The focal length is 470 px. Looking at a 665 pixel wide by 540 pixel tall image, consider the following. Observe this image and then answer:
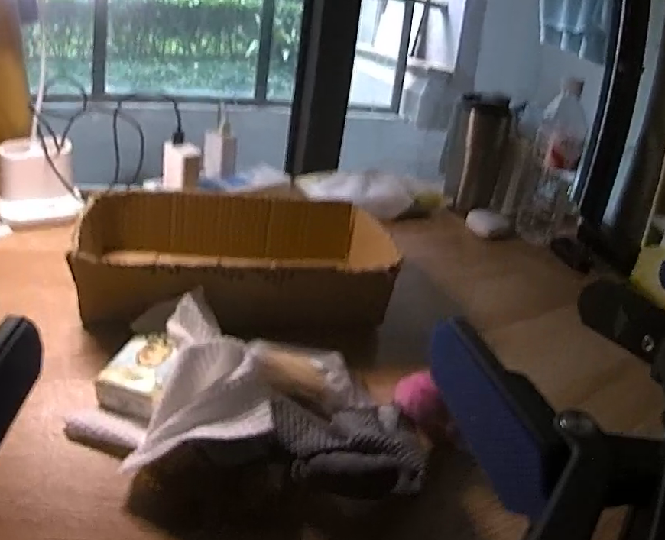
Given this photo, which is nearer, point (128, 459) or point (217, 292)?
point (128, 459)

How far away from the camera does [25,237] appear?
413 mm

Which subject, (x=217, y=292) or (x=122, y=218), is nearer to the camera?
(x=217, y=292)

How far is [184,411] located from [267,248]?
25.4 cm

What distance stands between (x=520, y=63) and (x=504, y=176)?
5.931 ft

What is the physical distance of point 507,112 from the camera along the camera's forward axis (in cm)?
59.6

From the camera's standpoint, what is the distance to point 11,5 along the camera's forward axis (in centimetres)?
36.3

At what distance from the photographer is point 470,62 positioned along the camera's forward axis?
221.6 cm

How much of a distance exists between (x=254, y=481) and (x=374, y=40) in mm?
2364

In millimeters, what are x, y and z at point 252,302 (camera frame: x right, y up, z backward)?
(-60, -25, -356)

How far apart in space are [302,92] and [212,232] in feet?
1.179

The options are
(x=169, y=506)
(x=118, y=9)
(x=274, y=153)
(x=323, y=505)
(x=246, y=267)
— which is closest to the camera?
(x=169, y=506)

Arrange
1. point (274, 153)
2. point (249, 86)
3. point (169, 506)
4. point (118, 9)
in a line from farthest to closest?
point (274, 153) > point (249, 86) > point (118, 9) > point (169, 506)

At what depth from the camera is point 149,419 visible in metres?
0.270

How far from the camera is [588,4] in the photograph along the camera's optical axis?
1463mm

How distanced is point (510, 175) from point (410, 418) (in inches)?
18.93

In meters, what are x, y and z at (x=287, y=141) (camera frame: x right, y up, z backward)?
(-0.074, 0.218, -0.776)

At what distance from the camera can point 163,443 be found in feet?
0.757

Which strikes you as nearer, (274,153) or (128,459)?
(128,459)

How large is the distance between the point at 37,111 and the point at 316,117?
0.416 meters

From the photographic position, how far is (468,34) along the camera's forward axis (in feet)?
7.005

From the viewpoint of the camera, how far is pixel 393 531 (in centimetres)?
24.8

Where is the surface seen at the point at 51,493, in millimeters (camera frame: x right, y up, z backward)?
(-147, -136, -210)
